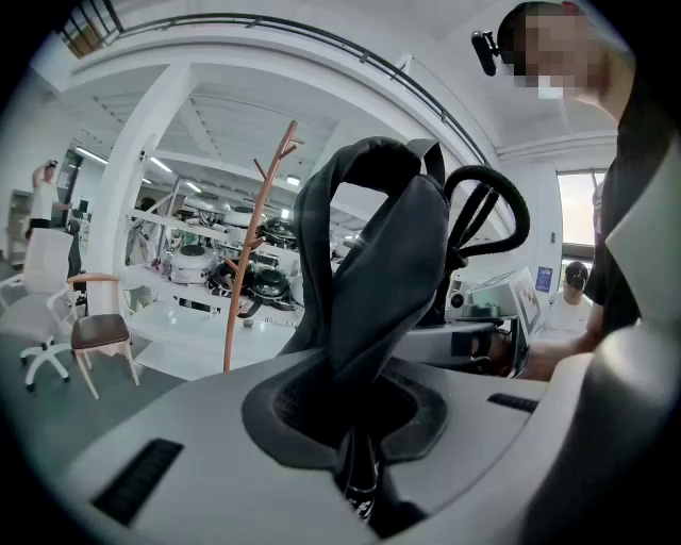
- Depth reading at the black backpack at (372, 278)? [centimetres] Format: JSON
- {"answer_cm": 8.7}
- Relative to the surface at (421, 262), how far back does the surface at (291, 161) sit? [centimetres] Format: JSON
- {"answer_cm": 229.3}
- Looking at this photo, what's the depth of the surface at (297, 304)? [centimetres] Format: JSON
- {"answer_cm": 120.2}
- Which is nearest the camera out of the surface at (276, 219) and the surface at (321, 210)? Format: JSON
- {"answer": "surface at (321, 210)"}
